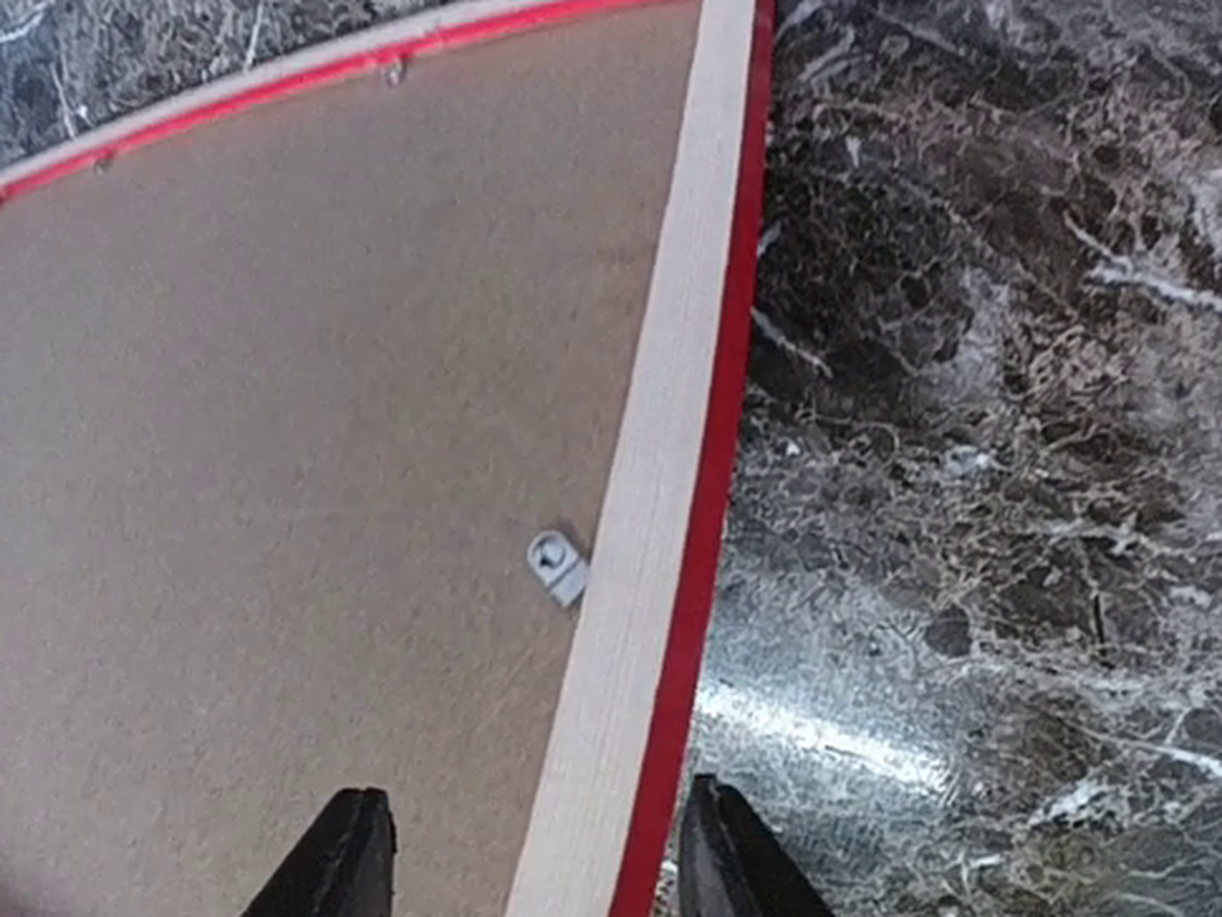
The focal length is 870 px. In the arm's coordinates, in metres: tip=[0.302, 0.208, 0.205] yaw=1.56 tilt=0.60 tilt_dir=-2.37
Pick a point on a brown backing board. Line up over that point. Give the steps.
Brown backing board: at (215, 450)
Where the gripper would land: (617, 741)
Gap right in the picture ~ -0.131 m
Gap up in the picture ~ 0.032 m
Picture right, in the arm's axes = (cos(yaw), sin(yaw)) = (cos(1.56), sin(1.56)) = (0.011, 1.000)
Picture up, in the arm's axes = (-sin(yaw), cos(yaw)) = (-1.000, 0.011)
Move = gap right * picture right + gap up * picture up = -0.131 * (0.011, 1.000) + 0.032 * (-1.000, 0.011) = (-0.033, -0.131) m
New position = tip + move = (0.302, 0.208) + (-0.033, -0.131) = (0.269, 0.077) m
Distance to move = sqrt((-0.033)**2 + (-0.131)**2) = 0.135 m
Lined up to begin with (within 0.02 m)? 0.135 >= 0.02, so no
